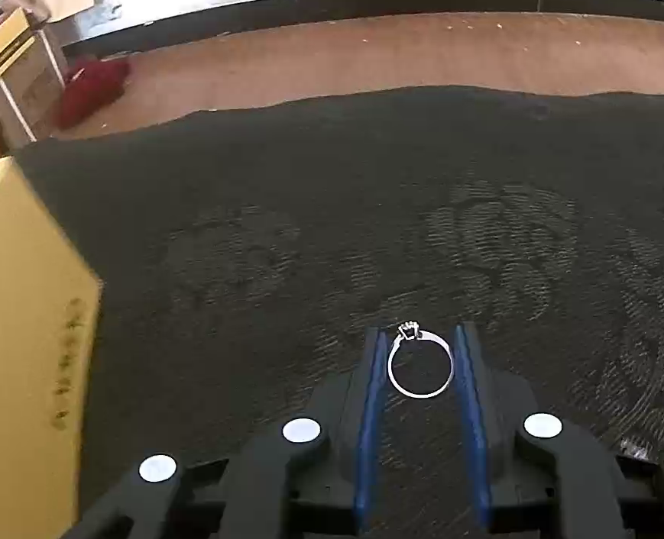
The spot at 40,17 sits 41.2 inches from the camera.
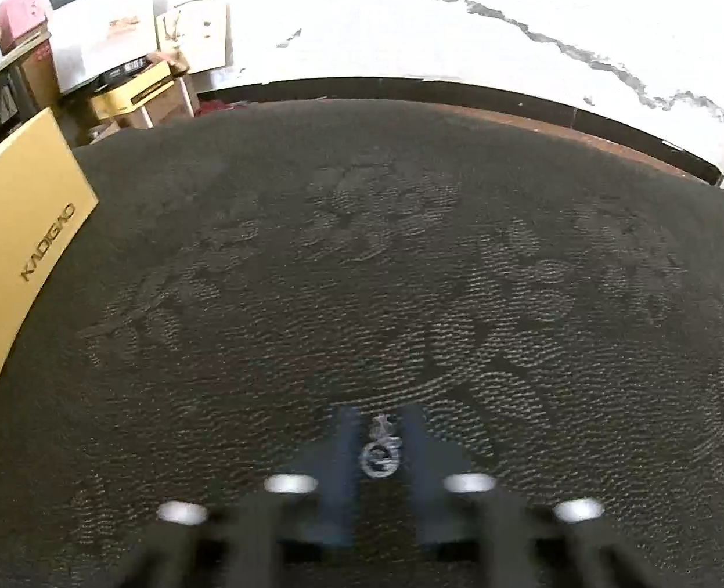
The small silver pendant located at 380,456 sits 4.5 inches from the camera.
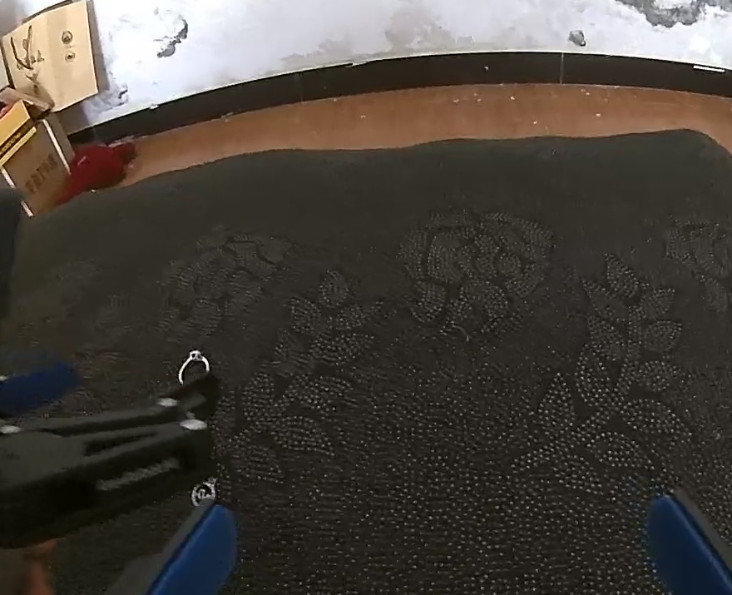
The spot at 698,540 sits 2.9 inches from the camera.
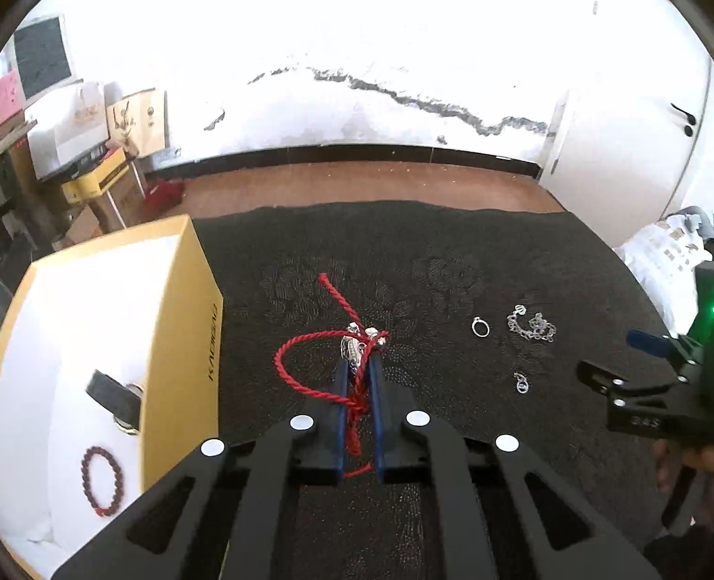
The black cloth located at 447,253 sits 13.4 inches from the camera.
